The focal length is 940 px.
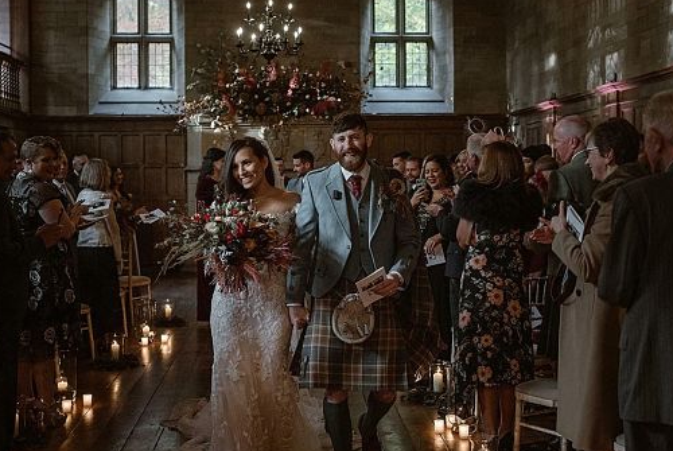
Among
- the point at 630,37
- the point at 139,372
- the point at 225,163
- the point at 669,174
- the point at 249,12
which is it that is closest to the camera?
the point at 669,174

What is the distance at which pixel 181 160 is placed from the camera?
14.7 m

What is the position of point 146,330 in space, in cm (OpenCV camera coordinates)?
(-161, 88, 792)

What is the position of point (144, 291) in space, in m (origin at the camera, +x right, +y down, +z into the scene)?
(-2.30, 0.79, 11.25)

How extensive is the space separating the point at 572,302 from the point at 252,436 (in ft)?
5.17

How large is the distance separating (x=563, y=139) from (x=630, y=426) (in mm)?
3209

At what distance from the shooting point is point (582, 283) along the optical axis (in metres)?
3.52

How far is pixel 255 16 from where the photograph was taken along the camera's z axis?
46.8ft

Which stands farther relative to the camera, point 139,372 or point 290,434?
point 139,372

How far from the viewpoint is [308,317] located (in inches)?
162

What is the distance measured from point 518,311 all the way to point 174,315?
565 centimetres

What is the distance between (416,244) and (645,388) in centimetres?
162

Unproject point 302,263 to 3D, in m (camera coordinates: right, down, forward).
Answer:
(-0.15, 0.16, 4.11)

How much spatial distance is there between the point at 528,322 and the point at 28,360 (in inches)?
109

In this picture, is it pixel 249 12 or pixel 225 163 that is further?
pixel 249 12

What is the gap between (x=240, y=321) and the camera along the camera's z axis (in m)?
4.27

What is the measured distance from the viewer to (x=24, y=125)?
14.2 metres

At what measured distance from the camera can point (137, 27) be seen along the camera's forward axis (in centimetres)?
1509

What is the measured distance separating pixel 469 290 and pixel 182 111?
9227mm

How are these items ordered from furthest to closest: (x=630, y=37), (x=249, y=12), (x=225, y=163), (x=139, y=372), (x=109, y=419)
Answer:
(x=249, y=12) → (x=630, y=37) → (x=139, y=372) → (x=109, y=419) → (x=225, y=163)

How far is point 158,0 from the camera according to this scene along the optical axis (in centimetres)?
1514

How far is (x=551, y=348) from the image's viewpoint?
6.00 m

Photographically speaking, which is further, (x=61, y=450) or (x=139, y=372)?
(x=139, y=372)
